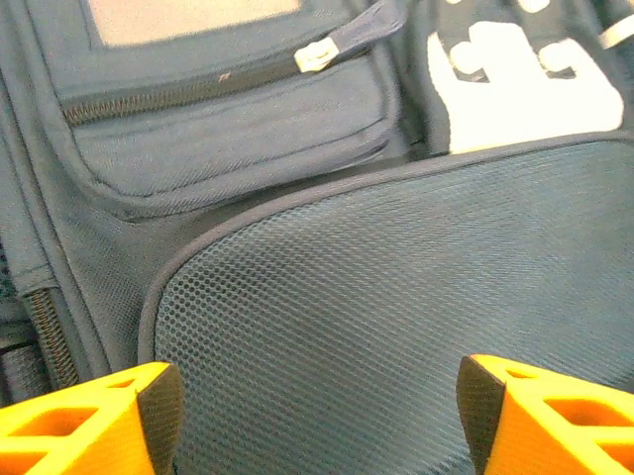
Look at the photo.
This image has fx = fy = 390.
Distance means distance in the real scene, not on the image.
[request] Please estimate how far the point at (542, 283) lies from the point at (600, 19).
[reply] ~0.167 metres.
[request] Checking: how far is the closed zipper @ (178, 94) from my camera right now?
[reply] ~0.134 metres.
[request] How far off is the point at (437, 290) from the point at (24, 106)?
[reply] ~0.153 metres.
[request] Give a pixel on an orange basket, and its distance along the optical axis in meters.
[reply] Orange basket not visible.
